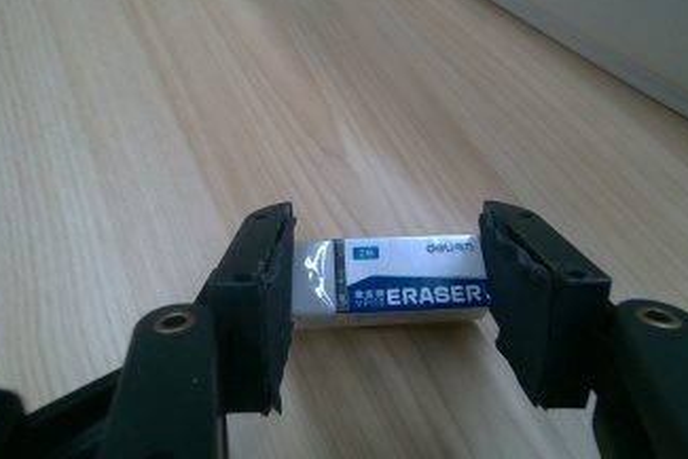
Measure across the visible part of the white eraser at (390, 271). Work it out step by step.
True span ≈ 1.6 cm
Opposite edges: (389, 237), (392, 321)
Span in pixels = √((392 - 389)² + (321 - 237)²) = 84 px
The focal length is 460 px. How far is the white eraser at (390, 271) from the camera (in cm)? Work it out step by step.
Depth = focal length · true span / span in pixels = 460 · 1.6 / 84 = 8.8 cm
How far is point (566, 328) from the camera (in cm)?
6.8
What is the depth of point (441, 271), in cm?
8.7
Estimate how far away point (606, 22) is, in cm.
14.7
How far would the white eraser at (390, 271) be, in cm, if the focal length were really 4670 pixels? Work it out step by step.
Depth = focal length · true span / span in pixels = 4670 · 1.6 / 84 = 89.0 cm
